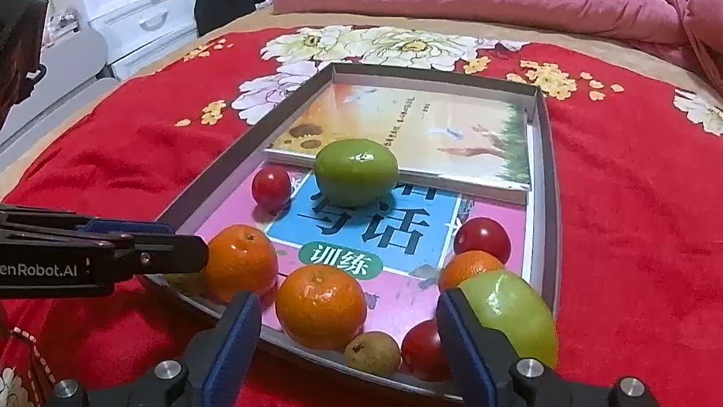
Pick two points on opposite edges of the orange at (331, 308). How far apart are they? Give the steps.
Actual size ≈ 4.2 cm
Edges: (274, 302), (366, 312)
Apparent size = √((366 - 274)² + (312 - 302)²) = 93 px
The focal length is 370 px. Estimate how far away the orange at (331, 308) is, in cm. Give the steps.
Depth = focal length · actual size / apparent size = 370 · 4.2 / 93 = 16.7 cm
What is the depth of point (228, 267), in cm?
17.7
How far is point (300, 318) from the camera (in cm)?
15.3
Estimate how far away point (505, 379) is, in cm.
7.0
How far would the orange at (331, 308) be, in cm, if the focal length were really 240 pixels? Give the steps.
Depth = focal length · actual size / apparent size = 240 · 4.2 / 93 = 10.8 cm
